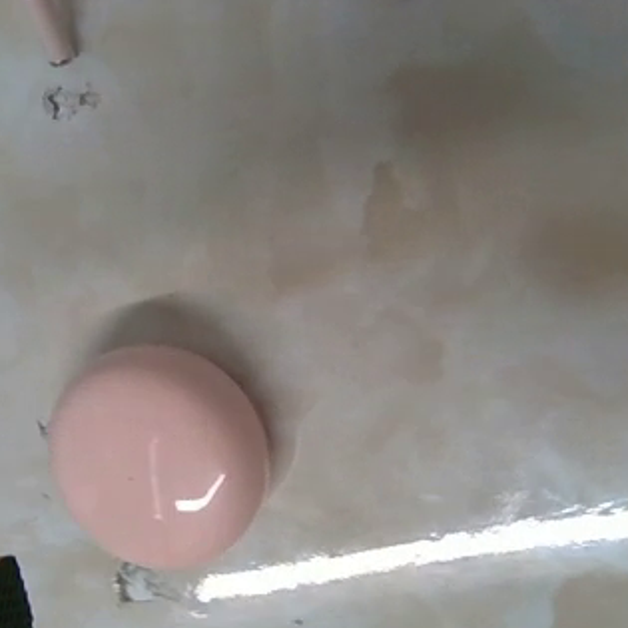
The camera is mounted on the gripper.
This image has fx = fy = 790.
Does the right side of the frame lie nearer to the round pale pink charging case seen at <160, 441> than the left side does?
no
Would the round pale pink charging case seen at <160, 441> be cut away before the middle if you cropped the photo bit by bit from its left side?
yes
